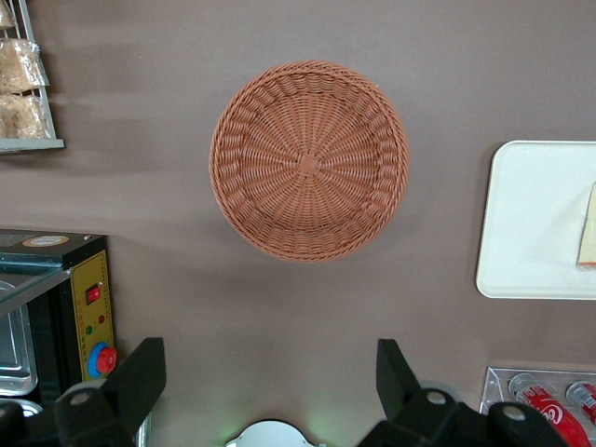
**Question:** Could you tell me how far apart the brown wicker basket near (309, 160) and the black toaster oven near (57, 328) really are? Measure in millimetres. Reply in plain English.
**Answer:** Roughly 453 millimeters in a straight line.

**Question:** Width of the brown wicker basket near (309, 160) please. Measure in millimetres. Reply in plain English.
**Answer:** 290 millimeters

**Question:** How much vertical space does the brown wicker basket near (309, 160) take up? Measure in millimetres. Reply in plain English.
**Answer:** It's 59 millimeters tall.

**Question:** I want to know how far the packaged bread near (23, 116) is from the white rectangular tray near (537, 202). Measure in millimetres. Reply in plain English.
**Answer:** Around 809 millimeters, point to point.

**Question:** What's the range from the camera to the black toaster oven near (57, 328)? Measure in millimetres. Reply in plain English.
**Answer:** Roughly 528 millimeters.

